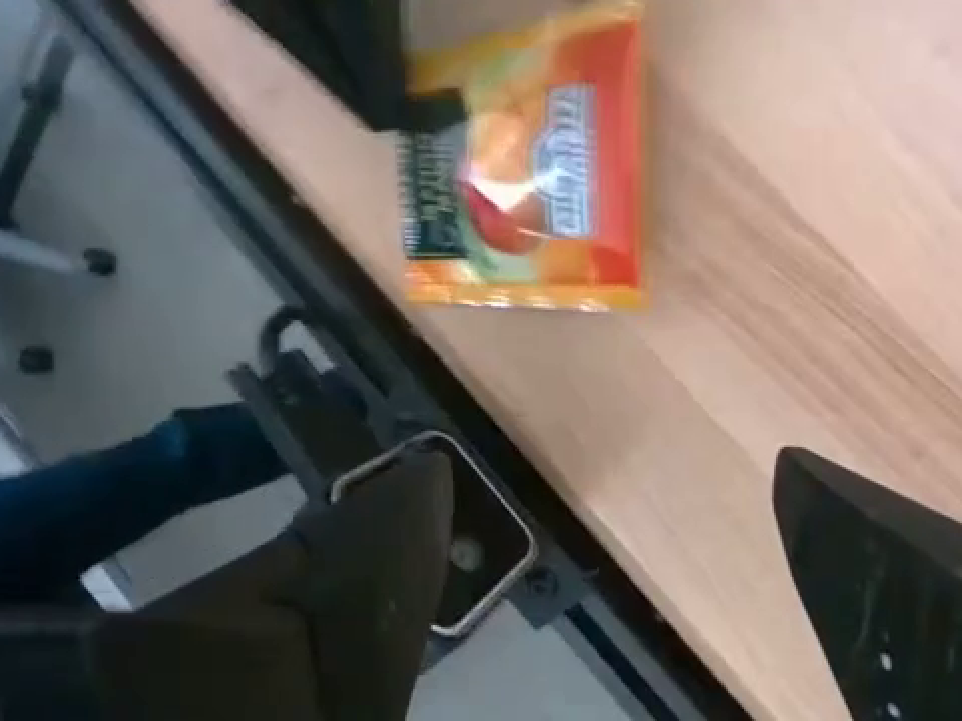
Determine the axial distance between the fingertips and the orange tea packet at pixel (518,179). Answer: 72 mm.
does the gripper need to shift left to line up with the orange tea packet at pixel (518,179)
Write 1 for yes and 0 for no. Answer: 1
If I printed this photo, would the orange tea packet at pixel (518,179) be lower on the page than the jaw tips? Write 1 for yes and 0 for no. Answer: 0.
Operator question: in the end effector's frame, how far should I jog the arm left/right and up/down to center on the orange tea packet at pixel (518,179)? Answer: 22 mm left, then 40 mm up.
